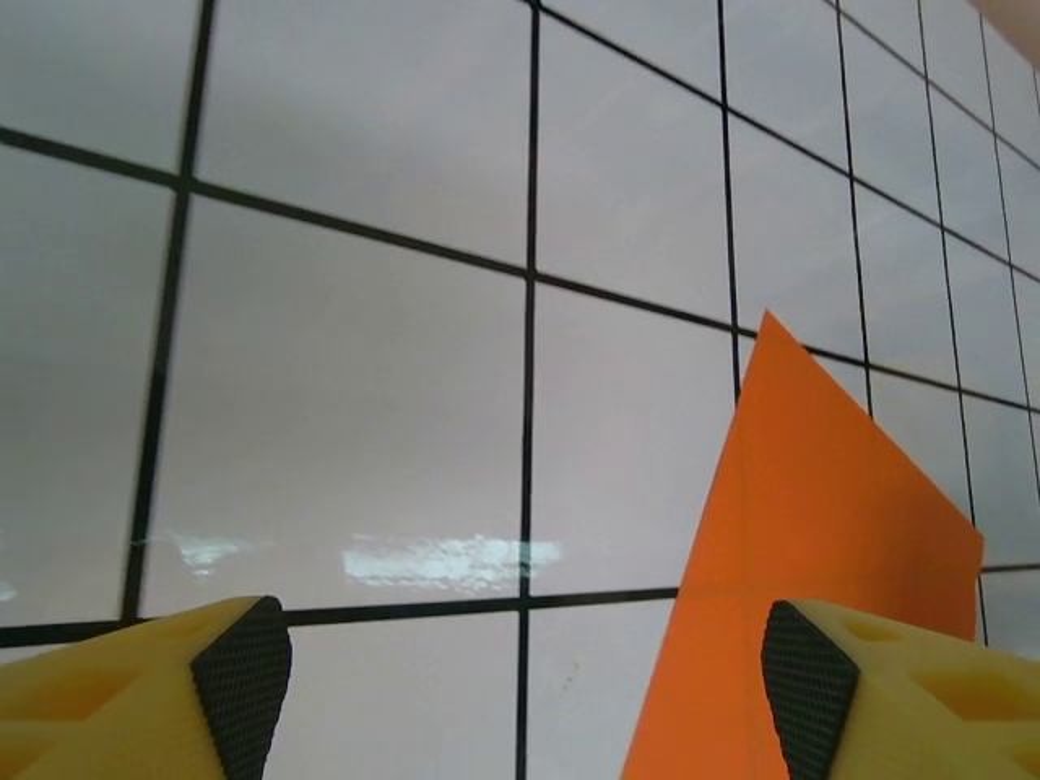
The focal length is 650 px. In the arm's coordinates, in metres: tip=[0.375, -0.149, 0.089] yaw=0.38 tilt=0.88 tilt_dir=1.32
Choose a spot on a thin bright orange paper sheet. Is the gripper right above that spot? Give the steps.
Thin bright orange paper sheet: pixel (821, 511)
Spot straight below the gripper: (338, 588)
Error right in the picture ≈ 0.209 m
Error up in the picture ≈ 0.021 m
Picture right, in the arm's axes = (cos(yaw), sin(yaw)) = (cos(0.38), sin(0.38)) = (0.929, 0.371)
Picture up, in the arm's axes = (-sin(yaw), cos(yaw)) = (-0.371, 0.929)
Move = error right · picture right + error up · picture up = 0.209 · (0.929, 0.371) + 0.021 · (-0.371, 0.929) = (0.186, 0.097) m
Goal = tip + move = (0.375, -0.149) + (0.186, 0.097) = (0.561, -0.052) m
Distance to move = √(0.186² + 0.097²) = 0.210 m
Lined up (within 0.02 m)? 0.210 ≥ 0.02, so no
